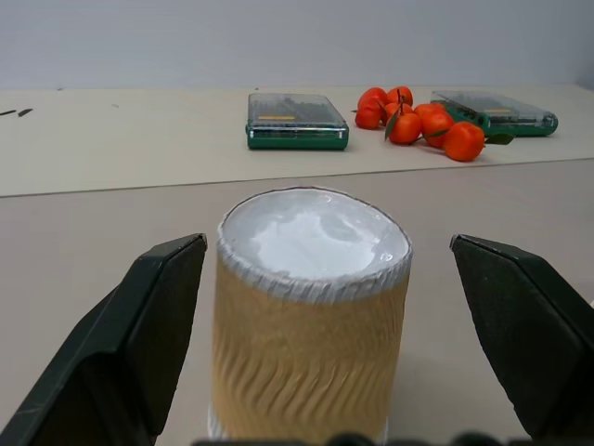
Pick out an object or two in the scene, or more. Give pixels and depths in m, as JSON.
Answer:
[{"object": "lone cup", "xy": [314, 307], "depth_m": 0.093}]

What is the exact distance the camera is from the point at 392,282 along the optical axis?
9.8 cm

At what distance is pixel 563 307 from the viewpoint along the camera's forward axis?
0.212 feet

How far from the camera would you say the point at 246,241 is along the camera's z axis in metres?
0.108

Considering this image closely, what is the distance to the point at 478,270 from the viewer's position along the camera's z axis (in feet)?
0.293

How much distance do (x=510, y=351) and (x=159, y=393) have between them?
0.071 m

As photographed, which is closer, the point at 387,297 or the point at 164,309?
the point at 164,309

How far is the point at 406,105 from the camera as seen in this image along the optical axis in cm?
45.2

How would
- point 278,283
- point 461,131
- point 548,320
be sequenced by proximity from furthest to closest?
point 461,131
point 278,283
point 548,320

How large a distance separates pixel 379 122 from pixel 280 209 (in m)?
0.392

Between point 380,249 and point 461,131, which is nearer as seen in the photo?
point 380,249

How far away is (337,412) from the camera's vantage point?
9.9cm

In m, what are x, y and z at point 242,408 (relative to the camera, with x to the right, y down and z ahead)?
(-0.016, 0.053, 0.105)

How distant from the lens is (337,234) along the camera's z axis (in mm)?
114

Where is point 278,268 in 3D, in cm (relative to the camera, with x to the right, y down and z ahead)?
(-0.5, 1.2, 9.8)

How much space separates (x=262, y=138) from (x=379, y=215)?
0.950 feet

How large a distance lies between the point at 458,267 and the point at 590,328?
0.040 metres

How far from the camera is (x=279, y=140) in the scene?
0.391 meters
